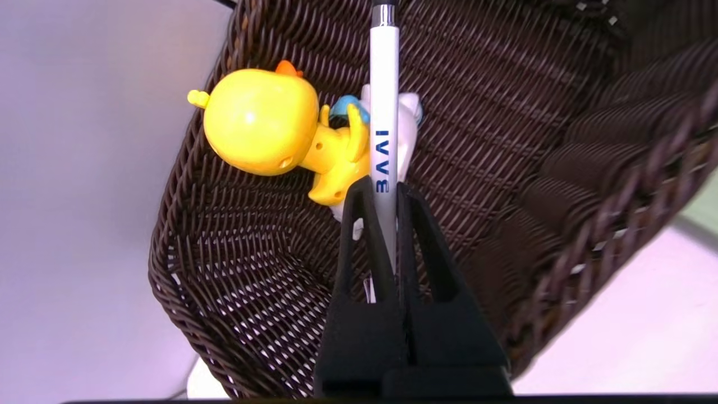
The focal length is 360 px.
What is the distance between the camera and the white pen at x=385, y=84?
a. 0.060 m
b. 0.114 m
b. 0.114 m
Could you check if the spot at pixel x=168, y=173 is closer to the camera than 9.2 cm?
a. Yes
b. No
b. No
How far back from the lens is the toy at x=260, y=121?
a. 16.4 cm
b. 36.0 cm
a. 16.4 cm
